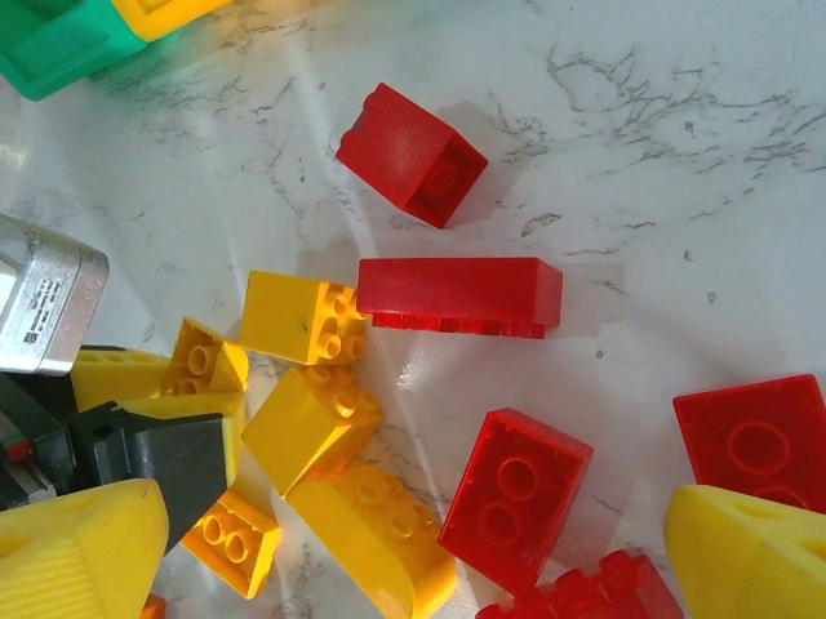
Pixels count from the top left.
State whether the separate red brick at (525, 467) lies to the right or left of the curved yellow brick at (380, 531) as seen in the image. right
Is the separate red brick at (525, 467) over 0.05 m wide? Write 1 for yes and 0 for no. 0
